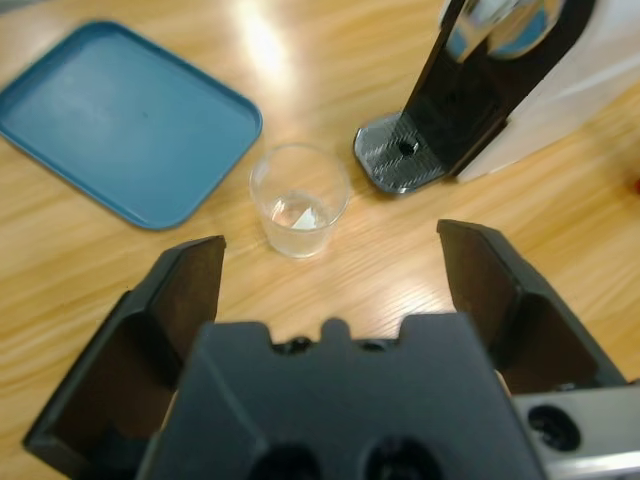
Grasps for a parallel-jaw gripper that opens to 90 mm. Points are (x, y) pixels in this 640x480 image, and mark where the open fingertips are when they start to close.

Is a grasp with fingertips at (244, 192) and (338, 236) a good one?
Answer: Yes

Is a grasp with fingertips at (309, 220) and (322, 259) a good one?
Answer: Yes

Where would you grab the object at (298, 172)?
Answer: [[243, 184], [282, 188]]

